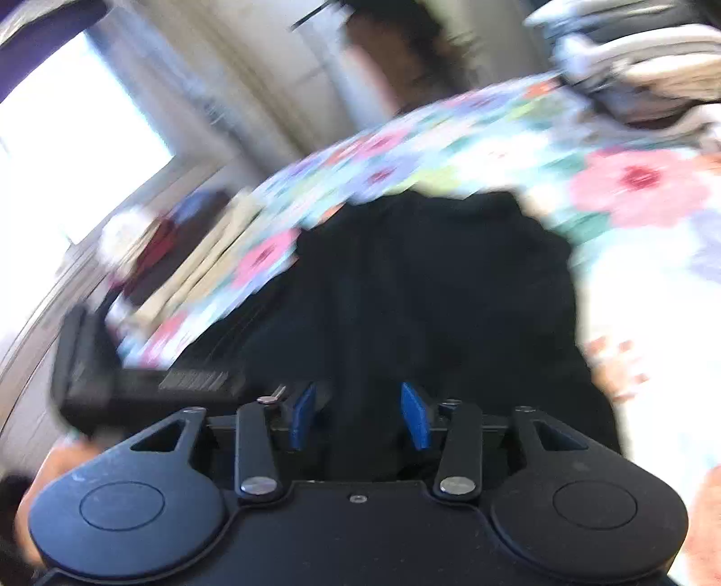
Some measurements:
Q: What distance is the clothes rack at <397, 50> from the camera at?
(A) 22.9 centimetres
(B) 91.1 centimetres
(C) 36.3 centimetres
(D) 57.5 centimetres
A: B
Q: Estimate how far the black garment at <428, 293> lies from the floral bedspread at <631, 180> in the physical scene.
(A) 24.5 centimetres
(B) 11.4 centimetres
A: A
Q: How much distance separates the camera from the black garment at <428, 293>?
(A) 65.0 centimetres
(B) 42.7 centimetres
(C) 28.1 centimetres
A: C
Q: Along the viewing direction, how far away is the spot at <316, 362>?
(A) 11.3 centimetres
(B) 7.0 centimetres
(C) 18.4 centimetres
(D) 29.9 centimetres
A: D
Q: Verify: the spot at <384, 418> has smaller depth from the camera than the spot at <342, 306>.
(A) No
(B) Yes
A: B
